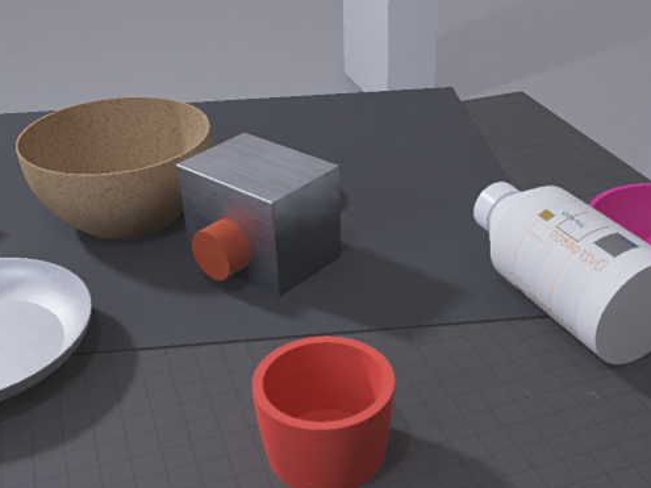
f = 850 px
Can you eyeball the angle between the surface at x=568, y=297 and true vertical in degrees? 11°
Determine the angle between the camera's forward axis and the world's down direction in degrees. 59°
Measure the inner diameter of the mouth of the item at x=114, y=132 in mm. 118 mm
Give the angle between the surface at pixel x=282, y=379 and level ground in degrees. 86°
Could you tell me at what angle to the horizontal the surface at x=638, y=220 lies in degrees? 36°
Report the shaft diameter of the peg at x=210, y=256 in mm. 31 mm
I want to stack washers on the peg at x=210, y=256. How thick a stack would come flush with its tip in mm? 18 mm
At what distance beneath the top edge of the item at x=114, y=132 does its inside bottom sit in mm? 51 mm
